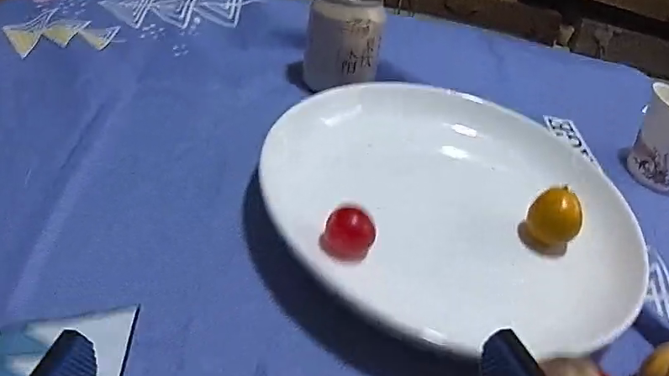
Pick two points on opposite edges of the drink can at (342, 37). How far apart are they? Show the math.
Real span ≈ 6.1 cm
Edges: (307, 33), (380, 43)
Span in the image = √((380 − 307)² + (43 − 33)²) = 74 px
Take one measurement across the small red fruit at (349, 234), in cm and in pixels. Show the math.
Real span ≈ 2.8 cm
Edges: (326, 221), (371, 247)
Span in the image = √((371 − 326)² + (247 − 221)²) = 52 px
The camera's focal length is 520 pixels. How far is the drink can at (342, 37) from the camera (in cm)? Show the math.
Depth = focal length × real span / span in the image = 520 × 6.1 / 74 = 42.9 cm
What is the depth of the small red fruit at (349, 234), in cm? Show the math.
Depth = focal length × real span / span in the image = 520 × 2.8 / 52 = 28.0 cm
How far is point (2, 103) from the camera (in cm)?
37.6
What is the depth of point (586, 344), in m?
0.211
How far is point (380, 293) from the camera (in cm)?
26.2
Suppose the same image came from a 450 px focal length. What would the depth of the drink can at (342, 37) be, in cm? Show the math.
Depth = focal length × real span / span in the image = 450 × 6.1 / 74 = 37.1 cm
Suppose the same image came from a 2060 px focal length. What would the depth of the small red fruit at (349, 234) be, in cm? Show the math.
Depth = focal length × real span / span in the image = 2060 × 2.8 / 52 = 110.9 cm
